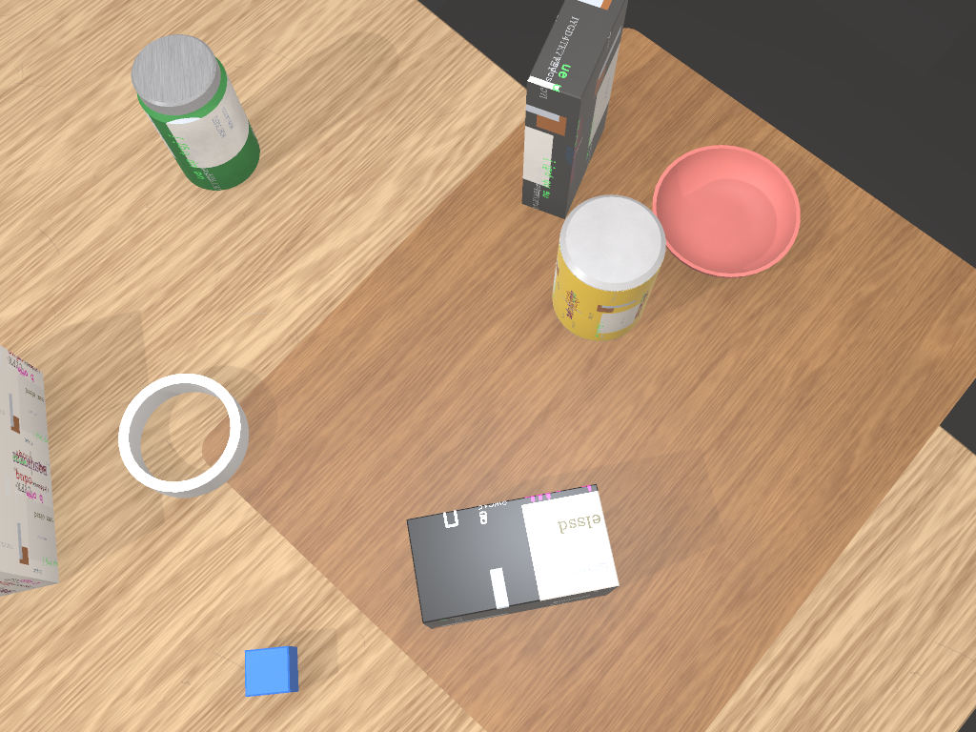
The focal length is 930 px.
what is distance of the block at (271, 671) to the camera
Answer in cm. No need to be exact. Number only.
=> 63
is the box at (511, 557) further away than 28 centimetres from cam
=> Yep
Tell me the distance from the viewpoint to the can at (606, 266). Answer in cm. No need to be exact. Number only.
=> 64
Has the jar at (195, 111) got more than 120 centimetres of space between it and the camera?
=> Nope
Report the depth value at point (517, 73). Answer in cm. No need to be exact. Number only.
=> 159
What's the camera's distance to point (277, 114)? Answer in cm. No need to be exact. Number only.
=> 81
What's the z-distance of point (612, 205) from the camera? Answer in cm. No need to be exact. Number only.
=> 65
